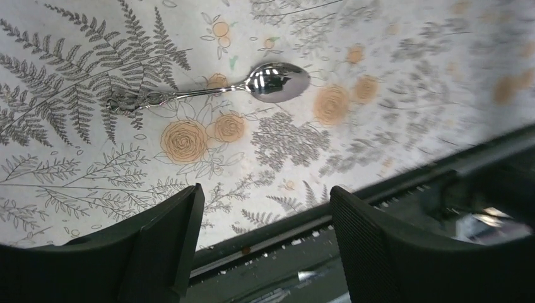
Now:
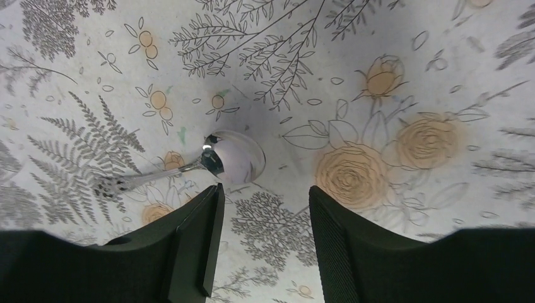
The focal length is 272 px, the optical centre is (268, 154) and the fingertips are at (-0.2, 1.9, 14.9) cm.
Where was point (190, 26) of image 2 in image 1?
out of view
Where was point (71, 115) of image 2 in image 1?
[104, 15]
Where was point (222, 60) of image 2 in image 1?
[280, 17]
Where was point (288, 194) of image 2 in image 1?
[297, 114]
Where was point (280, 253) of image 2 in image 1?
[281, 158]
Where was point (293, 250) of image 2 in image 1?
[290, 154]
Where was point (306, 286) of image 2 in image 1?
[292, 180]
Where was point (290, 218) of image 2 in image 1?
[294, 131]
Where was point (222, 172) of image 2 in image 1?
[263, 94]
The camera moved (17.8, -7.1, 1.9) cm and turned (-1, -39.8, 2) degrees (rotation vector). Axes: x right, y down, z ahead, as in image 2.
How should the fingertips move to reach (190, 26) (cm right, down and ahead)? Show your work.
Match in image 1: out of view, so can't triangulate
Estimated depth ~ 15.2 cm
Right of the camera = (x - centre x) * depth / focal length = (190 - 268) * 15.2 / 272 = -4.4 cm
Down from the camera = (y - centre y) * depth / focal length = (26 - 154) * 15.2 / 272 = -7.2 cm
Offset = (right, down, depth) - fingertips = (-4.4, -7.2, 15.2) - (-0.2, 1.9, 14.9) = (-4.2, -9.1, 0.3) cm
Between the fingers? no
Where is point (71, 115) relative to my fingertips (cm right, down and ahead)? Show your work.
Match in image 1: (104, 15)
Lens distortion: small
With the camera's turn undone = (104, 15) rotated by (1, 39.8, -2) degrees = (305, 31)
Shift in x = 305 - 71 = 234 px
Pixels from centre = 305 - 268 = 37 px
Depth = (focal length * move right - pixels from centre * move ahead) / shift = (272 * 17.8 - 37 * 1.9) / 234 = (4841.6 - 70.3) / 234 = 4771.3 / 234 = 20.4 cm
Right of the camera ~ -15.0 cm
Down from the camera ~ -3.0 cm
Offset = (right, down, depth) - fingertips = (-15.0, -3.0, 20.4) - (-0.2, 1.9, 14.9) = (-14.8, -4.9, 5.5) cm
Between the fingers? no
